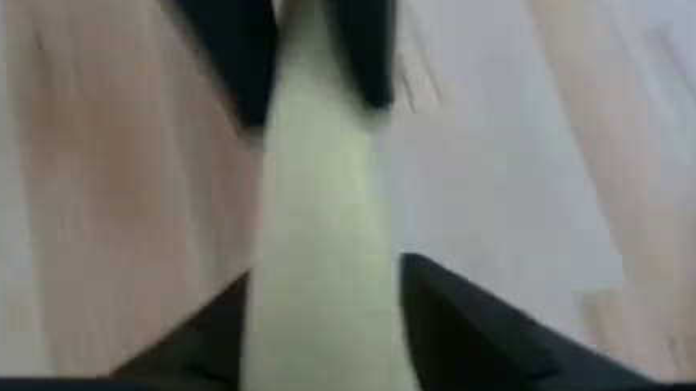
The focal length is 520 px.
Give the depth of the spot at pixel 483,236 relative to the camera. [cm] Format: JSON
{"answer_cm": 17.1}
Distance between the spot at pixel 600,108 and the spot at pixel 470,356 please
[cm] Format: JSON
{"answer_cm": 14.9}
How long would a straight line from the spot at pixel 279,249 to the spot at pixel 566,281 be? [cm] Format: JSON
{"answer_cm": 13.5}
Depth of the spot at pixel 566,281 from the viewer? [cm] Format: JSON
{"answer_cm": 17.4}
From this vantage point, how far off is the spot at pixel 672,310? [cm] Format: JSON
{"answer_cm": 18.1}
